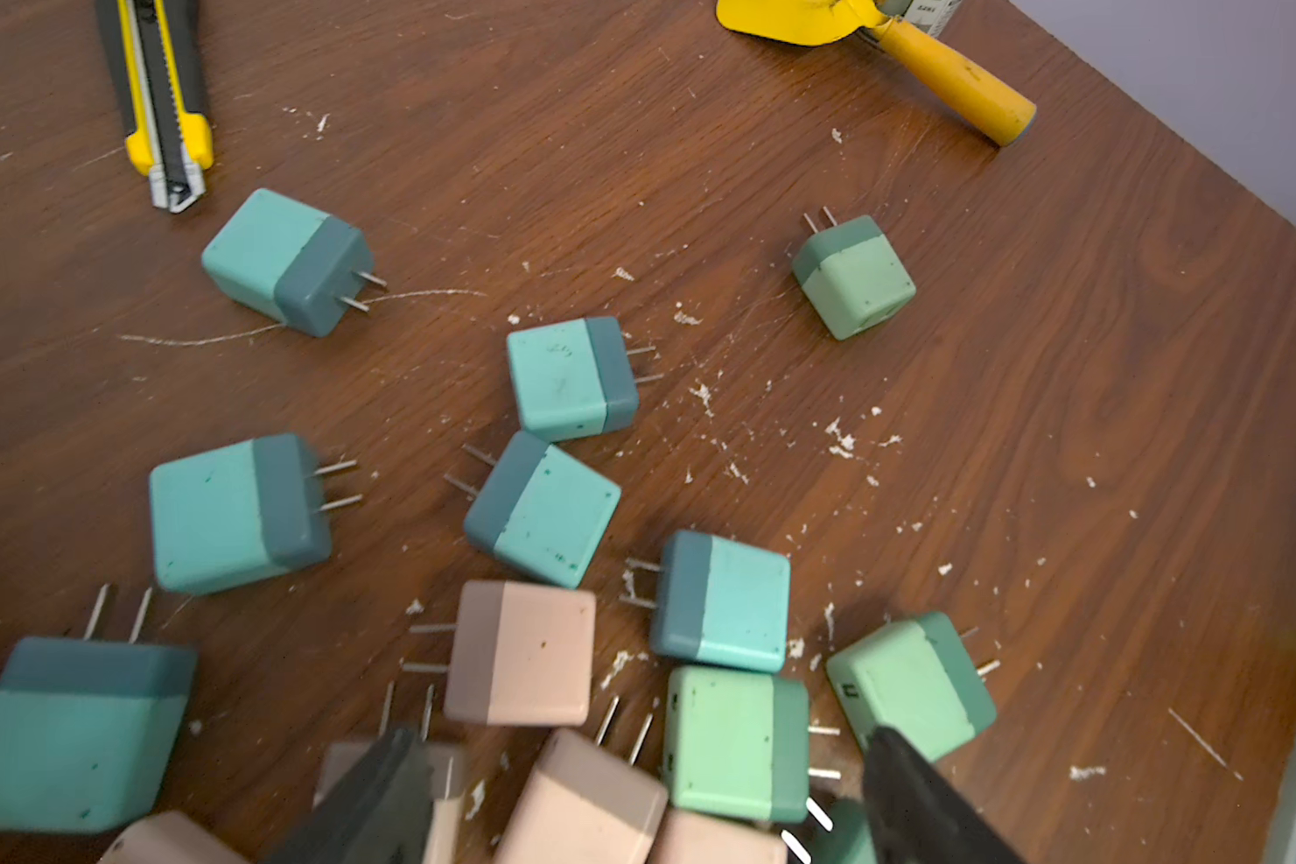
To keep a tool well away from the teal-blue plug at (288, 260), on which side of the teal plug at (72, 748) should it wait, left or right in the image?
left
If the teal plug at (72, 748) were spun around to face directly toward the teal-blue plug at (288, 260), which side of the picture would it be facing, right or left?
right
Splitting the image down the middle, would the right piece hold more or less of the mint green cube-shaped plastic plug at (854, 278) than the left piece?
more
Would a depth camera at this viewpoint give the mint green cube-shaped plastic plug at (854, 278) a lesser depth reading than the teal plug at (72, 748)?
no
